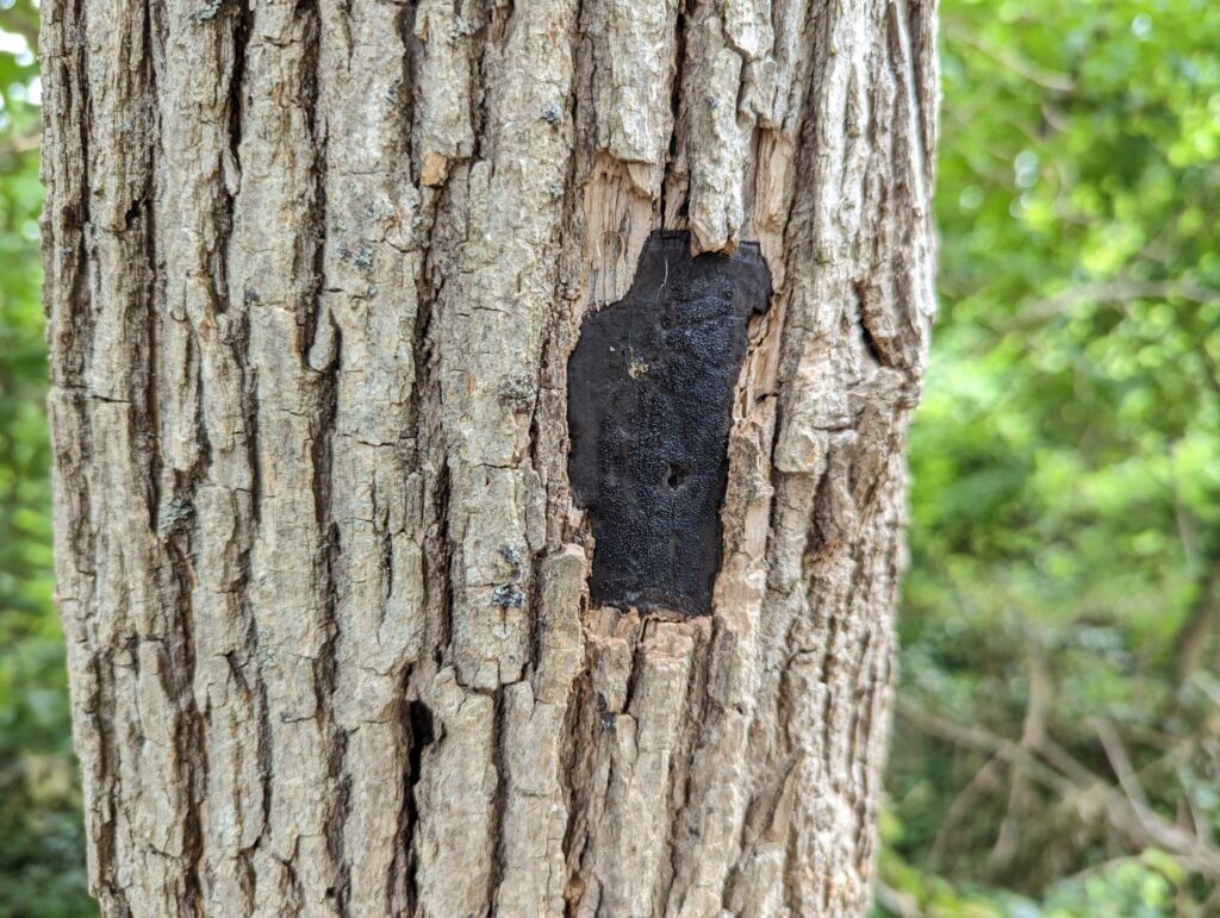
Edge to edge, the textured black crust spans 4.7 centimeters.
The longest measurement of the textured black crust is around 11.0 centimeters.
